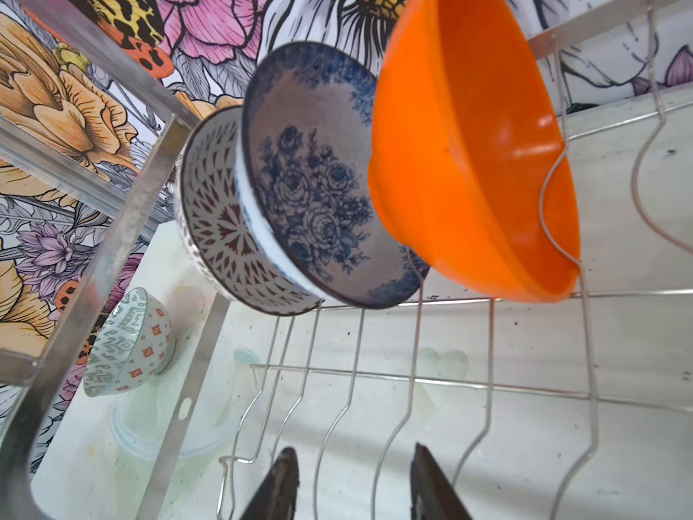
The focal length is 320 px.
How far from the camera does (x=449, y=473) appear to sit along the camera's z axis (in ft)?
0.54

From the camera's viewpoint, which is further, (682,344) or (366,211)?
(366,211)

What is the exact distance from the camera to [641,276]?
0.15 m

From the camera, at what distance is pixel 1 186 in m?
0.51

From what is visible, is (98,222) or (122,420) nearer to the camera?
(122,420)

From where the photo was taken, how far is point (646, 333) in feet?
0.47

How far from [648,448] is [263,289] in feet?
0.61

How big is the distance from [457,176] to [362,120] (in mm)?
122

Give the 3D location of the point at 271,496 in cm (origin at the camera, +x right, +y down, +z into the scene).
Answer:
(-1.7, 5.0, 6.8)

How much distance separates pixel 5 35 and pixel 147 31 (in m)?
0.19

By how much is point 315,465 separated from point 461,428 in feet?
0.34

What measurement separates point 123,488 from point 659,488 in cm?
44.0

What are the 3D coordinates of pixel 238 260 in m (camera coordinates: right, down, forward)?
(-0.055, 0.001, 0.165)

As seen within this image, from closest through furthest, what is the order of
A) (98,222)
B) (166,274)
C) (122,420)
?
1. (122,420)
2. (166,274)
3. (98,222)

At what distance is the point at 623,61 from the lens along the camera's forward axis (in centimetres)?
20.4

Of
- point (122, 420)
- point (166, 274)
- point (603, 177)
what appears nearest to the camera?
point (603, 177)

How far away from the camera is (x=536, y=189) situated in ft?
0.48

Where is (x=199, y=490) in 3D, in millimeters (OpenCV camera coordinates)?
(-124, 183, 261)

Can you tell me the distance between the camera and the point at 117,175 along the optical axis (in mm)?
561

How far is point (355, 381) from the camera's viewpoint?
0.724 ft

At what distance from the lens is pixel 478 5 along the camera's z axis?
12.4cm

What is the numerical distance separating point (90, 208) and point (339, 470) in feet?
2.11

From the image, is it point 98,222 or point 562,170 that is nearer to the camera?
point 562,170
